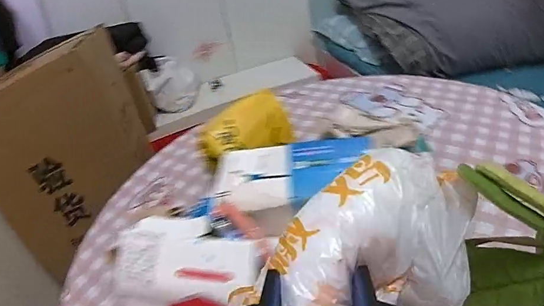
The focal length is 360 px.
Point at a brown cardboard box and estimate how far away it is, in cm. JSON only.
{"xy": [48, 150], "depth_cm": 71.1}
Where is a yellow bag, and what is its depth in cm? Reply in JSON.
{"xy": [247, 124], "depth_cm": 33.2}
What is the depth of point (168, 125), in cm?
120.0
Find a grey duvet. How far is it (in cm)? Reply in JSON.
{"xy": [459, 18], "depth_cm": 98.5}
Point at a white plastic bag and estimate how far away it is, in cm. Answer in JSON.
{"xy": [369, 225], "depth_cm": 11.8}
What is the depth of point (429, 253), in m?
0.12
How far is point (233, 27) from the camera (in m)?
1.38
